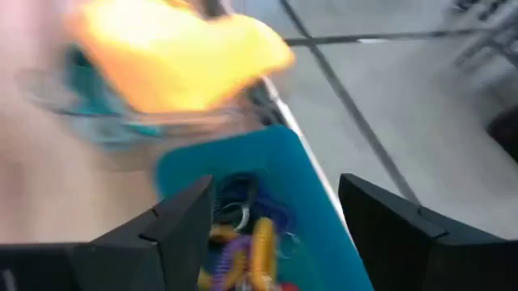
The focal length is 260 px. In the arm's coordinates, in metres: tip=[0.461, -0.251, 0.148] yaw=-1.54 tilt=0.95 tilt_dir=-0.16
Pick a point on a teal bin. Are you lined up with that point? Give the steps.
Teal bin: pixel (265, 153)
Where the gripper would land if lowered straight down: (230, 249)
Offset right in the picture ≈ 0.026 m
Offset up in the picture ≈ 0.086 m
Picture right, in the arm's axes = (cos(yaw), sin(yaw)) = (cos(-1.54), sin(-1.54)) = (0.031, -1.000)
Picture up, in the arm's axes = (-sin(yaw), cos(yaw)) = (1.000, 0.031)
Move = offset right · picture right + offset up · picture up = 0.026 · (0.031, -1.000) + 0.086 · (1.000, 0.031) = (0.087, -0.023) m
New position = tip + move = (0.461, -0.251) + (0.087, -0.023) = (0.548, -0.274) m
Length of the move = √(0.087² + (-0.023)²) = 0.090 m
Lined up (within 0.02 m)? 0.090 ≥ 0.02, so no
